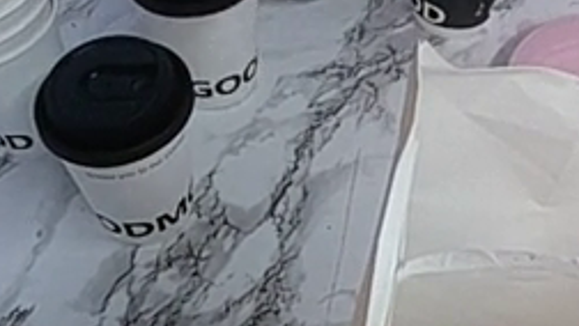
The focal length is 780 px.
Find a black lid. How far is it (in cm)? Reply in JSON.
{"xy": [113, 102], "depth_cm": 40.0}
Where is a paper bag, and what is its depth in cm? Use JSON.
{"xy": [527, 159], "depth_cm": 21.5}
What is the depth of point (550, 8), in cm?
58.0
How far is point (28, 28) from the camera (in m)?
0.436
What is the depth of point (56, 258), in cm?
49.9
